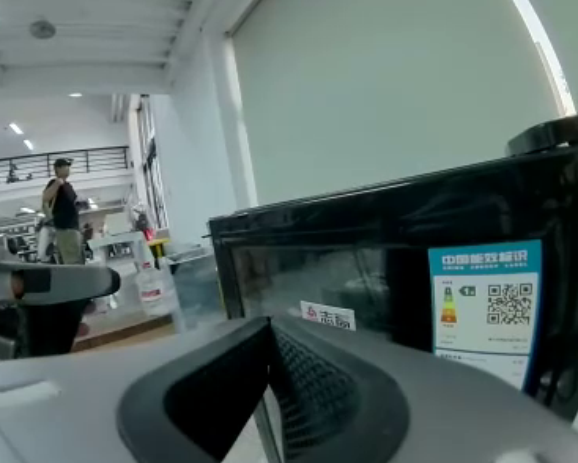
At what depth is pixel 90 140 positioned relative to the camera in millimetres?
3703

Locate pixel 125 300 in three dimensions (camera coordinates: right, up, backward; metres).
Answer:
(-2.048, -0.917, -2.610)

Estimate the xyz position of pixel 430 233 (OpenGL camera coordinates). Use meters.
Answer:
(0.099, -0.003, -0.156)

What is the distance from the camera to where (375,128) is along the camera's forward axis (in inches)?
41.99

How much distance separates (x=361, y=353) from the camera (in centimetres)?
7.8

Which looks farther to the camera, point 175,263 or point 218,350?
point 175,263

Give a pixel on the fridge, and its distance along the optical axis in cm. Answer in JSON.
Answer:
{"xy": [402, 276], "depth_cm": 17.6}

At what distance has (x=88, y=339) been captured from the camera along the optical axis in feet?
5.92

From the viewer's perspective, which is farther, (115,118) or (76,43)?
(115,118)

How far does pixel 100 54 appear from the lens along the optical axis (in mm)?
1708

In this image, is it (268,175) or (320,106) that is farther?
(268,175)

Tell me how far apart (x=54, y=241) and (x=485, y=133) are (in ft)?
13.13

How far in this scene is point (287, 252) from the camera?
0.25 m

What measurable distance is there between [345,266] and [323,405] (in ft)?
0.46

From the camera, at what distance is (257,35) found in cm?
146.9

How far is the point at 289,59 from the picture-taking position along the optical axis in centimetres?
132.1

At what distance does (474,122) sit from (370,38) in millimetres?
641

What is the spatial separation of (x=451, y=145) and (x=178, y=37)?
8.789 feet
